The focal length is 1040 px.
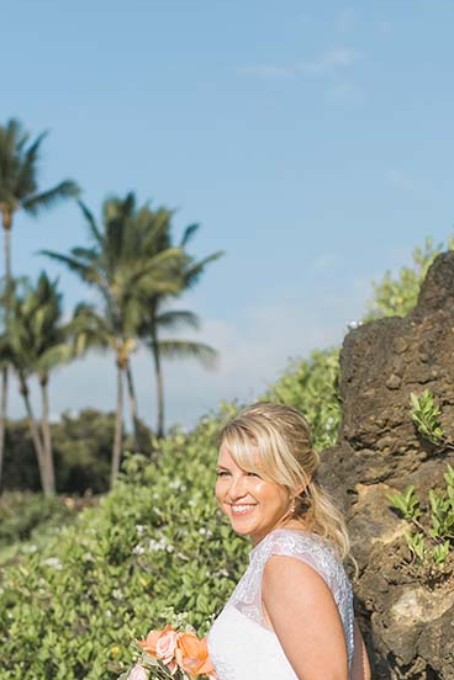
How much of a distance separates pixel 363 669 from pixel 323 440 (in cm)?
250

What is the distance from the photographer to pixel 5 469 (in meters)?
50.8

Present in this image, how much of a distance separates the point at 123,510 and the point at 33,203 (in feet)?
121

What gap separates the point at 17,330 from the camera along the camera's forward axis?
134 ft

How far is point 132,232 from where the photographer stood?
127ft

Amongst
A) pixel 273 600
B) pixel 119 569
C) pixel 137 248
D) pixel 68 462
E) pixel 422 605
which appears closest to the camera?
pixel 273 600

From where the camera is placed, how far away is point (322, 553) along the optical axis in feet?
10.1

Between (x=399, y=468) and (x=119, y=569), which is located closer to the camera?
(x=399, y=468)

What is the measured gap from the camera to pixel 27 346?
40.9 m

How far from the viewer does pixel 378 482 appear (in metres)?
4.79

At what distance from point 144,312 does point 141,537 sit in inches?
1314

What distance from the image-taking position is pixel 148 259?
38499mm

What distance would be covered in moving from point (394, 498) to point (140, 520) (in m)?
2.38

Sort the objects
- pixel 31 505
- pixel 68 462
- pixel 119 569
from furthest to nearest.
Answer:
pixel 68 462 > pixel 31 505 > pixel 119 569

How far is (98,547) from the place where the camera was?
6.20 meters

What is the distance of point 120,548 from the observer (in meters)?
6.25

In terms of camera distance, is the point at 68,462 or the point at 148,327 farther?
the point at 68,462

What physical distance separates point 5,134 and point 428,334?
127 ft

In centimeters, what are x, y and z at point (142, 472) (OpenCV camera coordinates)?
(-62, 98, 762)

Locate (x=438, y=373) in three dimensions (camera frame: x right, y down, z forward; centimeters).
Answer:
(96, 15, 469)

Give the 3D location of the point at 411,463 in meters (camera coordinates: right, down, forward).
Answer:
(0.85, 0.57, 4.76)

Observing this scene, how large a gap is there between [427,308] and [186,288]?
3538 cm

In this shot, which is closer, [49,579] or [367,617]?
[367,617]
